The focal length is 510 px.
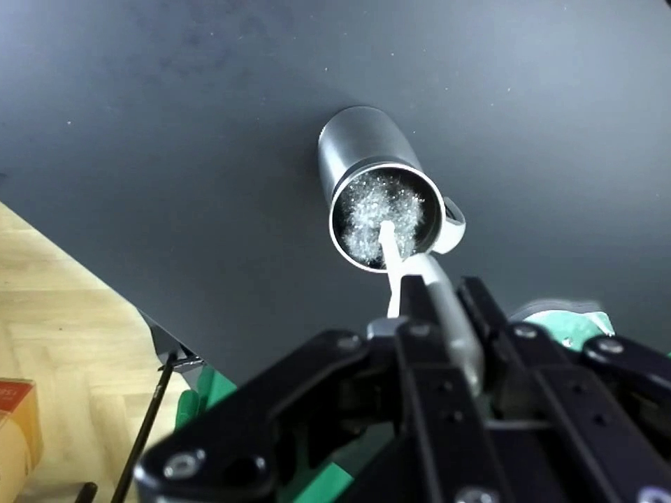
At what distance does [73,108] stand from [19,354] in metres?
1.305

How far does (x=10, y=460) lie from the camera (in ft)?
5.162

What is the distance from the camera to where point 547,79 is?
1.834 ft

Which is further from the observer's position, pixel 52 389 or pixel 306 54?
pixel 52 389

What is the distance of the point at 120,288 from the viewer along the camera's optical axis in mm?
645

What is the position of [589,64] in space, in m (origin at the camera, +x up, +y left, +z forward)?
(0.205, -0.278, 0.553)

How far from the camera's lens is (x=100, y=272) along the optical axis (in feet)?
2.084

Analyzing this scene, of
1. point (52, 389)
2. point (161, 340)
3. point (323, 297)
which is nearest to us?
point (323, 297)

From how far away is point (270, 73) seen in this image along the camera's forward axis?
0.546 meters

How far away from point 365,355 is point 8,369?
1820 millimetres

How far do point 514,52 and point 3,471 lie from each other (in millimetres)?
1777

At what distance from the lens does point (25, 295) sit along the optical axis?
1.488 metres

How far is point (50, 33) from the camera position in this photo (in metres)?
0.523

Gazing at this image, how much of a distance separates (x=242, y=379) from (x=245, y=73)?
0.403 meters

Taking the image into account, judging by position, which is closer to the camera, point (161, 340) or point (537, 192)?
point (537, 192)

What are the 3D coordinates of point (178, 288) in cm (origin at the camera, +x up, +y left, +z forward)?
(-4.7, 19.6, 64.8)

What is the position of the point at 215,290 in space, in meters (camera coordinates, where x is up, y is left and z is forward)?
(-0.049, 0.151, 0.651)

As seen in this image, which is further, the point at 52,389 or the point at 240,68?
the point at 52,389

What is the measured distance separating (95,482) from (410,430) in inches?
81.77

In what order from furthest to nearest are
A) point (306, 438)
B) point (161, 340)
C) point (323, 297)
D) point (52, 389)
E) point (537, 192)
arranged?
1. point (52, 389)
2. point (161, 340)
3. point (323, 297)
4. point (537, 192)
5. point (306, 438)

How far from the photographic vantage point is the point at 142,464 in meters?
0.082

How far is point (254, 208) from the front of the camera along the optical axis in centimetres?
60.8

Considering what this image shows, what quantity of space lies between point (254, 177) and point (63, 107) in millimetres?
210
